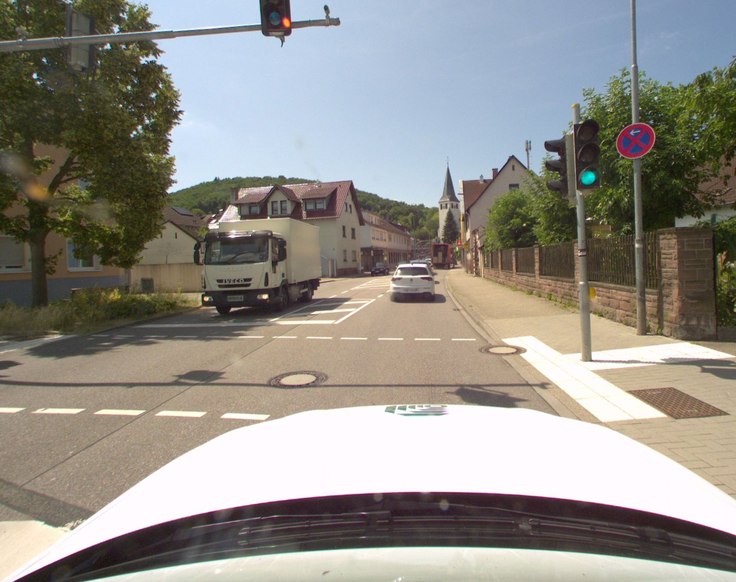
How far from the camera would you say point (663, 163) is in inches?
259

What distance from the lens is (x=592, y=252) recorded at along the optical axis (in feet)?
28.9

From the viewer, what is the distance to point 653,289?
632cm

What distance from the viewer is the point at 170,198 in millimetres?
13153

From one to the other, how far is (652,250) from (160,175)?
1270 cm

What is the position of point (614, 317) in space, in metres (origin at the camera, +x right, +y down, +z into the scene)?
(5.26, 0.56, 7.66)

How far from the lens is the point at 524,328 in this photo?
305 inches

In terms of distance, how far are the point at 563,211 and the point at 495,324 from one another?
568cm

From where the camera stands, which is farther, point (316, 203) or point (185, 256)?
point (316, 203)

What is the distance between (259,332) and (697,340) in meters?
8.16

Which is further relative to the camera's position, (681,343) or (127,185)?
(127,185)

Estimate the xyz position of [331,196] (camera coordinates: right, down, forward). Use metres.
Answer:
(-4.22, -11.33, 46.48)

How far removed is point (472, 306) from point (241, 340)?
6726 millimetres

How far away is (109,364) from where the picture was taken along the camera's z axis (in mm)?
6586

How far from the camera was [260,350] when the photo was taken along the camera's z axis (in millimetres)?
7096

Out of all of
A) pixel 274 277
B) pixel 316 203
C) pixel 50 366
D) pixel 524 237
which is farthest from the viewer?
pixel 316 203

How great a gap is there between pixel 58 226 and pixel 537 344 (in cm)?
1339

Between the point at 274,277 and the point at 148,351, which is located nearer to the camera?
the point at 148,351

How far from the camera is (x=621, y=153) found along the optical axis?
610cm

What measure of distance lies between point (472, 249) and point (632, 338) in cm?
3185

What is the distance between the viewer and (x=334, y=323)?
31.6ft

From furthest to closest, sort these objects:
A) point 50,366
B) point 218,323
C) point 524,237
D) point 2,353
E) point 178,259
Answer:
point 178,259 → point 524,237 → point 218,323 → point 2,353 → point 50,366

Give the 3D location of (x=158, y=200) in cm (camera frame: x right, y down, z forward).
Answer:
(-622, -272, 1213)
